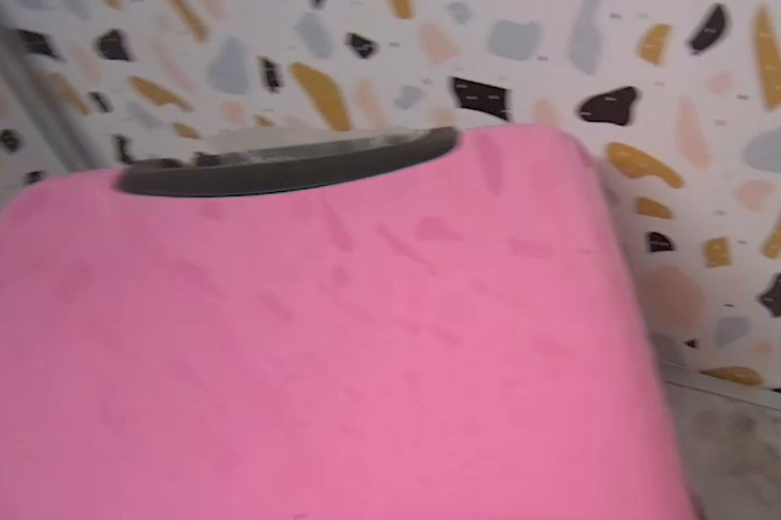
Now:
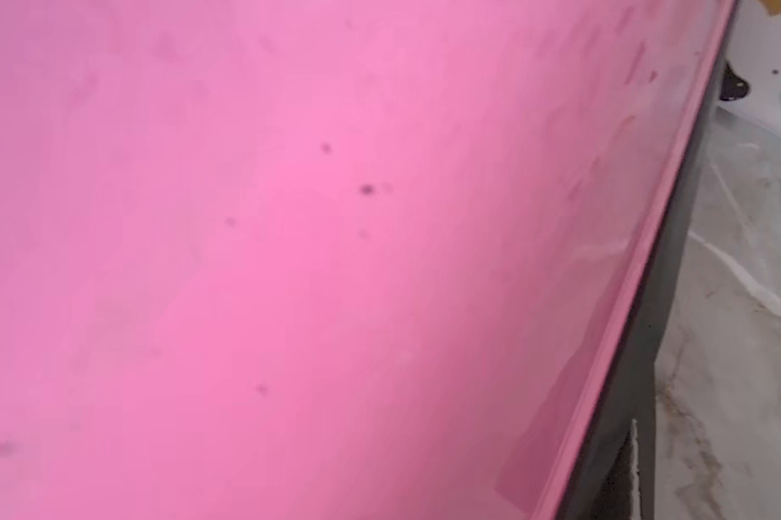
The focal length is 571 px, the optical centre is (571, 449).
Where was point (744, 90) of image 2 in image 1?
hidden
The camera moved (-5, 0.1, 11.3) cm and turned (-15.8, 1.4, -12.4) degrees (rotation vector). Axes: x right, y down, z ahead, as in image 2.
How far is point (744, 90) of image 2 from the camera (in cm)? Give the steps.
Same point in image 1: hidden, so can't triangulate
Depth by eye ~ 41.8 cm
